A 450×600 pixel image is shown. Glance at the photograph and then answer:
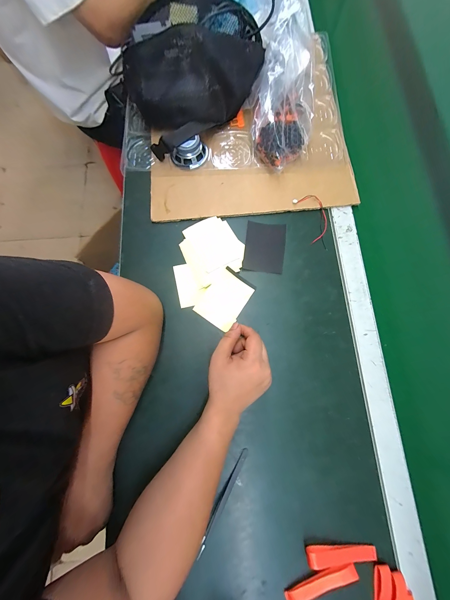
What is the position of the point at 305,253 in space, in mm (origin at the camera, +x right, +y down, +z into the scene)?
(148, -85, 393)

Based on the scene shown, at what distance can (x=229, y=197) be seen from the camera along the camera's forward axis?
16.21 inches

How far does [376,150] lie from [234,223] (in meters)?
1.314

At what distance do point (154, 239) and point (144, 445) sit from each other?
350 millimetres

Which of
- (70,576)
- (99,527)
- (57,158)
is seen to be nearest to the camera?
(70,576)

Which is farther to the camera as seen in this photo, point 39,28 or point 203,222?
point 39,28

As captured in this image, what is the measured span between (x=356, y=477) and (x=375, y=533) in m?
0.066

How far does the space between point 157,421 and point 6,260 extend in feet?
0.937

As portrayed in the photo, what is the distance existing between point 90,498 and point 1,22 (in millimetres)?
1002

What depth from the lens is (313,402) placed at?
344 mm

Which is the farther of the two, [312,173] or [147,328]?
[312,173]

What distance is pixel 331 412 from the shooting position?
340 millimetres

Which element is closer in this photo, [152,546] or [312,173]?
[152,546]

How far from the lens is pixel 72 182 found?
131.1 cm

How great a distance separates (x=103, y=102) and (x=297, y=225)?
742 mm

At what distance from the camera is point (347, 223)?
1.323ft

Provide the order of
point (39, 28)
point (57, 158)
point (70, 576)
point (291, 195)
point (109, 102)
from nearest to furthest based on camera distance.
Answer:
point (70, 576) → point (291, 195) → point (39, 28) → point (109, 102) → point (57, 158)

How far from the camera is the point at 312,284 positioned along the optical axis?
1.248ft

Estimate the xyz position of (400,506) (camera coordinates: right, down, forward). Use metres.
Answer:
(0.249, 0.293, 0.306)

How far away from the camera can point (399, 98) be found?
101.9 cm

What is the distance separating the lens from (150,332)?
0.987ft

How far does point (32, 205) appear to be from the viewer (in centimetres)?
132.6

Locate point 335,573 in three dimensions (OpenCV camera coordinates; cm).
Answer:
(14.5, 35.8, 28.1)
